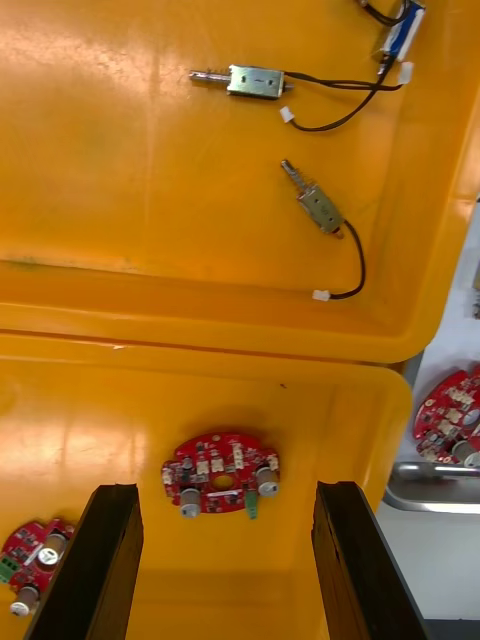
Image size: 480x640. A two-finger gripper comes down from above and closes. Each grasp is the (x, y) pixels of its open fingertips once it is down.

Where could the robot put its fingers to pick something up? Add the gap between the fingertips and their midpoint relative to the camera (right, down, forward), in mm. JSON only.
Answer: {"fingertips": [[230, 117], [239, 47]], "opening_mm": 37, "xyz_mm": [3, -131, 226]}

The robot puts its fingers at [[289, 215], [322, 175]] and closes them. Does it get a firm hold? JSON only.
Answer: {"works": true}

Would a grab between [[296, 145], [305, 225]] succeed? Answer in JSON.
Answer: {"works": false, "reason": "slips"}

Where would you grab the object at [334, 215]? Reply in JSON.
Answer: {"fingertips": [[284, 214], [328, 174]]}

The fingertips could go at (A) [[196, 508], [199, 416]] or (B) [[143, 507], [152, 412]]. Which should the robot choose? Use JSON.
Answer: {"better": "A", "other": "misses"}

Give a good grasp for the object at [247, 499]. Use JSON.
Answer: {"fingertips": [[163, 514], [271, 498]]}

